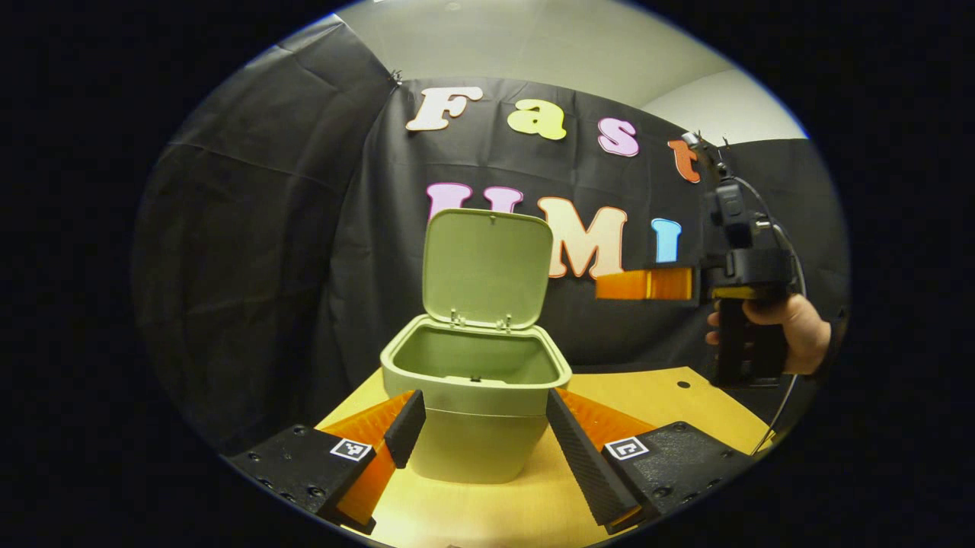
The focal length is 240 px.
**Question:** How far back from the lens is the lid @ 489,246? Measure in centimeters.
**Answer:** 33.4

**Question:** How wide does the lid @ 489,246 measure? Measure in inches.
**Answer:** 7.1

